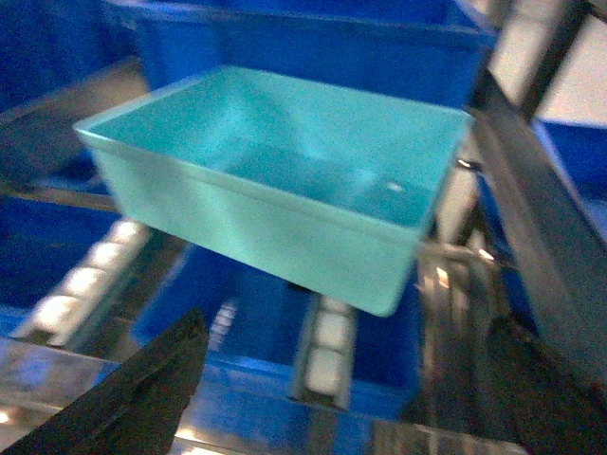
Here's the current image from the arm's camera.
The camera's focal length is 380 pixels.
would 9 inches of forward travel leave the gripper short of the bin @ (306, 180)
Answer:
yes
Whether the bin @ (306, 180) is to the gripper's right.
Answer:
no
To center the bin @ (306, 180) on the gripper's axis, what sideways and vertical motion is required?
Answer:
left by 0.9 inches, down by 4.6 inches
